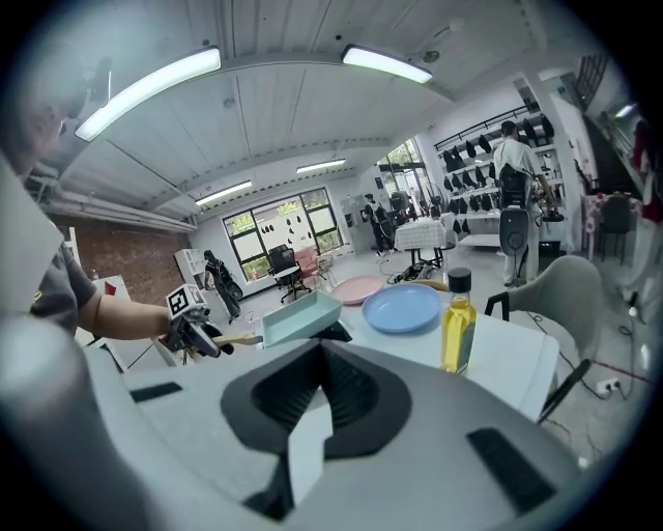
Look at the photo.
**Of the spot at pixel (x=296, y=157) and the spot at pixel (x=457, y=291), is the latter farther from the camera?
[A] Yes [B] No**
[B]

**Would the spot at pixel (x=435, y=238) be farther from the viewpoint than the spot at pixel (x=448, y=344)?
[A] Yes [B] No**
[A]

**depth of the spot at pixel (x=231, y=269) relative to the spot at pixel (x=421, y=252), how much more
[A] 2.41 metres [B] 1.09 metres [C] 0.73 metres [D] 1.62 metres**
[B]

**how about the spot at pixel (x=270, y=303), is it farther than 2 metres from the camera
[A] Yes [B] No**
[A]

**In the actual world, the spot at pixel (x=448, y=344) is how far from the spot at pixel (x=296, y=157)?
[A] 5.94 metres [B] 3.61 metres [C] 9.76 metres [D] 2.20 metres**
[B]

